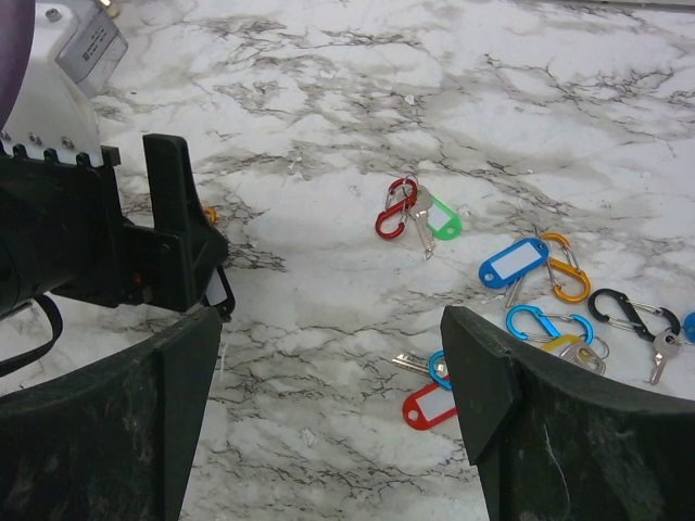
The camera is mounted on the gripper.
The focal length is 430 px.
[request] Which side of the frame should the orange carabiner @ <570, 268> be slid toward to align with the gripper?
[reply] Left
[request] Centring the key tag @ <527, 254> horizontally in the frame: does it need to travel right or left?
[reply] Left
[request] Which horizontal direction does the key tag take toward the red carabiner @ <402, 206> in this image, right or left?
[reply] Left
